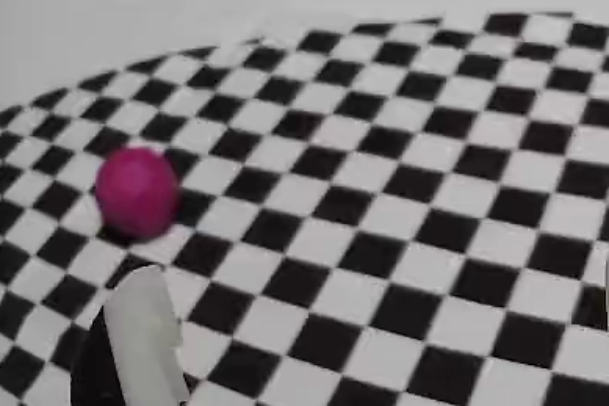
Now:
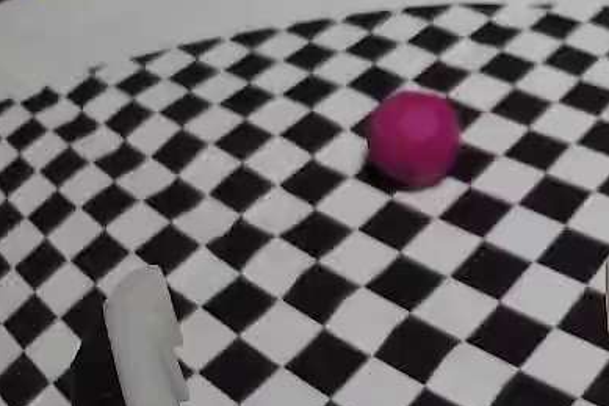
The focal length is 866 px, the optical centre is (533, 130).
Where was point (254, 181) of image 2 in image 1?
[14, 254]
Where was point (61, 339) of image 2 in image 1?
out of view
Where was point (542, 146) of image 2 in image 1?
[257, 180]
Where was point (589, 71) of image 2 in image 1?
[297, 98]
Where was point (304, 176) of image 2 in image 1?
[54, 243]
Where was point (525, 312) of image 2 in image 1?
[256, 345]
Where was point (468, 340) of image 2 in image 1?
[208, 379]
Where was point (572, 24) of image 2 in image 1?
[279, 54]
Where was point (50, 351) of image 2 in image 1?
out of view
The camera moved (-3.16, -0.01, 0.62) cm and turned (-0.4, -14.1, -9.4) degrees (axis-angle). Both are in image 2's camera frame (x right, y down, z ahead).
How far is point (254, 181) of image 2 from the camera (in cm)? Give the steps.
Same point in image 1: (14, 254)
Lens distortion: too large to triangulate
Depth ≈ 31.3 cm
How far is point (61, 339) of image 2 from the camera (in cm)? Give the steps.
Same point in image 1: out of view, so can't triangulate
Depth ≈ 24.7 cm
